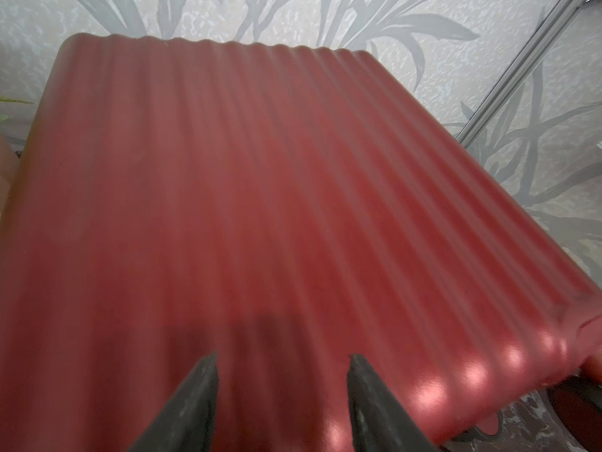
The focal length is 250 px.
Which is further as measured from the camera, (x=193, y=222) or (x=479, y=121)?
(x=479, y=121)

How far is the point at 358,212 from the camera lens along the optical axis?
7.00 inches

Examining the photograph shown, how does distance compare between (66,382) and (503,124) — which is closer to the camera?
(66,382)

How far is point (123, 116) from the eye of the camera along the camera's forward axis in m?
0.181

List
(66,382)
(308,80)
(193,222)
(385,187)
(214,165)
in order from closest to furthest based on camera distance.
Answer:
(66,382), (193,222), (214,165), (385,187), (308,80)

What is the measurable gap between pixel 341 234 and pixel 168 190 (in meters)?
0.112

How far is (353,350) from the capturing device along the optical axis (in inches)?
5.03

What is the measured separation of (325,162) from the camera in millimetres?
198

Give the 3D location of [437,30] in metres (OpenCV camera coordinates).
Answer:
(0.278, -0.376, 0.542)

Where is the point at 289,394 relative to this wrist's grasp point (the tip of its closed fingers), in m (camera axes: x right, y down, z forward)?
(0.002, 0.020, 0.017)

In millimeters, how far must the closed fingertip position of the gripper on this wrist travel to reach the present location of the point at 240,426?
33

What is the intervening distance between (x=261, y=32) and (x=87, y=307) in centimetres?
49.0

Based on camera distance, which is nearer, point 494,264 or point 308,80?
point 494,264

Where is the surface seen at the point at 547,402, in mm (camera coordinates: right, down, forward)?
(355, 239, 397)

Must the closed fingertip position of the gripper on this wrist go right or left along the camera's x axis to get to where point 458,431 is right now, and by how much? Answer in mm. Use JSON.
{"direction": "right", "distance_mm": 86}

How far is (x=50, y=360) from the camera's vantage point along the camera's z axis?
99 millimetres

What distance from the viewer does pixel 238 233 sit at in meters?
0.148

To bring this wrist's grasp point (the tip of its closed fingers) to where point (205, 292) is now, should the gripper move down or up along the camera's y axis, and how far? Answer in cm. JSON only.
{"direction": "up", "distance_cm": 1.8}

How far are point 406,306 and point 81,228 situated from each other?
186mm

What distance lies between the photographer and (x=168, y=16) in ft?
1.273

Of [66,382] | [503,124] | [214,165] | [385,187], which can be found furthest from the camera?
[503,124]

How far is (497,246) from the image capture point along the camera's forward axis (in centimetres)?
19.4

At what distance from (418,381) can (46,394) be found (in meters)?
0.161

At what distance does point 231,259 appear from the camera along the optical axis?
0.455 ft

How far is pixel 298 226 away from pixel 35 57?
0.534m

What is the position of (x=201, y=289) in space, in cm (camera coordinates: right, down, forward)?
(-5.2, 3.0, 12.7)

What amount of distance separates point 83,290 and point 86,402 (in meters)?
0.046
